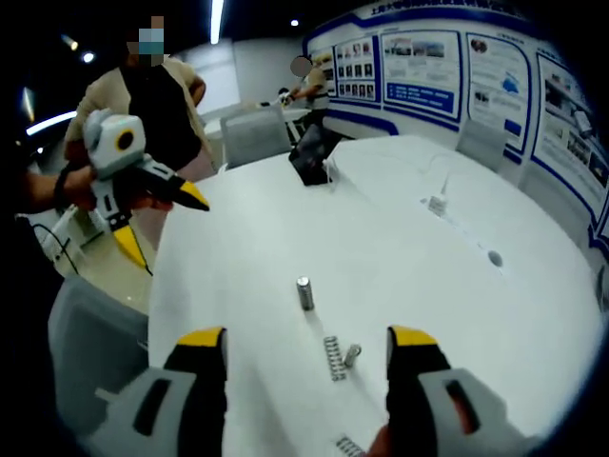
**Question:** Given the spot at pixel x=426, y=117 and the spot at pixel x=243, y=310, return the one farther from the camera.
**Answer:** the spot at pixel x=426, y=117

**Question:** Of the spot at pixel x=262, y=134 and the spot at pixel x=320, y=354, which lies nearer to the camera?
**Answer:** the spot at pixel x=320, y=354

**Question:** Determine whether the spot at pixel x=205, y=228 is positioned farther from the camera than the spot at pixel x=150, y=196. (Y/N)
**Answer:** Y

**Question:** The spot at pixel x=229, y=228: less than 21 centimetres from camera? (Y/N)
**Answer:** N

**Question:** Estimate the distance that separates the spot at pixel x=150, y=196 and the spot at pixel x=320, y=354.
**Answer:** 29.0 centimetres

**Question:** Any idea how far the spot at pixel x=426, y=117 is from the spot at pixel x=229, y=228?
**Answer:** 238.3 centimetres

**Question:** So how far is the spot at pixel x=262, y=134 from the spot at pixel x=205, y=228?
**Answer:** 105.5 centimetres

